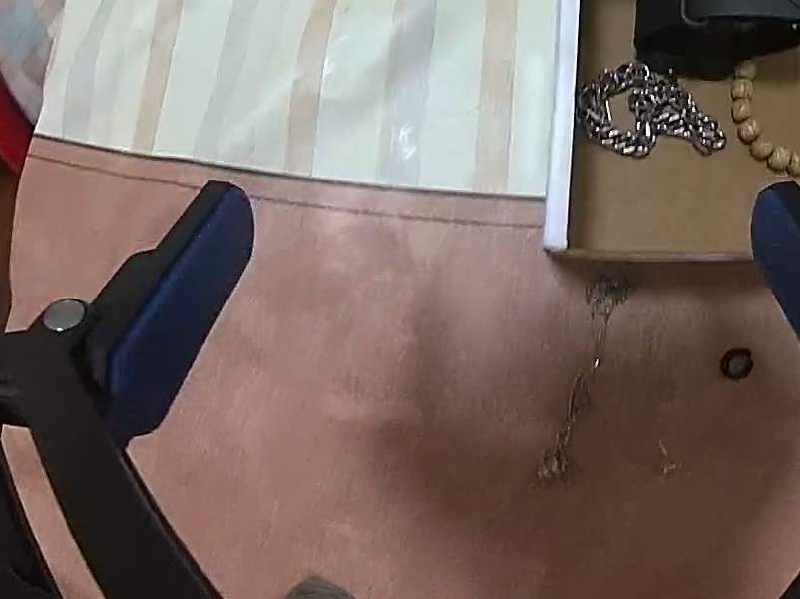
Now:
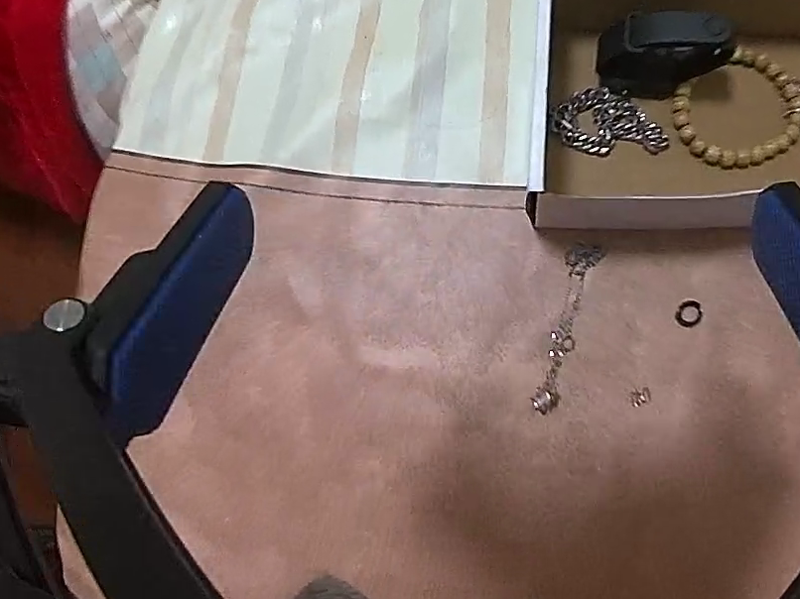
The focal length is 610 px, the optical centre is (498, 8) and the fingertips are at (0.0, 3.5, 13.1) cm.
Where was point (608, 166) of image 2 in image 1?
[646, 170]
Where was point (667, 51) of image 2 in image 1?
[733, 25]
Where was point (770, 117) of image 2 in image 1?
out of view
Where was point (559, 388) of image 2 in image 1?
[572, 453]
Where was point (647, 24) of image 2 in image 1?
out of view
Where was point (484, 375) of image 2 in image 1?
[480, 436]
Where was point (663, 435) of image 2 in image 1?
[693, 506]
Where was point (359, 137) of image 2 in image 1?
[320, 123]
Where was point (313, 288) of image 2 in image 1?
[267, 319]
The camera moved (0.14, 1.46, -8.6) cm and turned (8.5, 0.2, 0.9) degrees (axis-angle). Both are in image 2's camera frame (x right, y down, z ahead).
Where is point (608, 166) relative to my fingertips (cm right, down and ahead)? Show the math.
In image 1: (646, 170)
Lens distortion: small
Without the rotation = (646, 170) rotated by (-8.5, -0.2, -0.9) degrees = (655, 269)
Parallax in y = 269 - 166 = 103 px
Pixels from centre = 269 - 8 = 261 px
Depth = (focal length · move down - pixels from centre · move ahead) / parallax = (610 · 1.46 - 261 · (-8.6)) / 103 = (890.6 - (-2244.6)) / 103 = 3135.2 / 103 = 30.4 cm
Right of the camera ≈ 5.7 cm
Down from the camera ≈ 8.1 cm
Offset = (right, down, depth) - fingertips = (5.7, 8.1, 30.4) - (0.0, 3.5, 13.1) = (5.7, 4.6, 17.3) cm
Is that point where the fingertips would close? no
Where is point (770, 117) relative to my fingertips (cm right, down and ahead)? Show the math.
In image 1: out of view, so can't triangulate
Depth ≈ 30.9 cm
Right of the camera ≈ 15.0 cm
Down from the camera ≈ 6.0 cm
Offset = (right, down, depth) - fingertips = (15.0, 6.0, 30.9) - (0.0, 3.5, 13.1) = (15.0, 2.5, 17.8) cm
Is that point where the fingertips would close? no
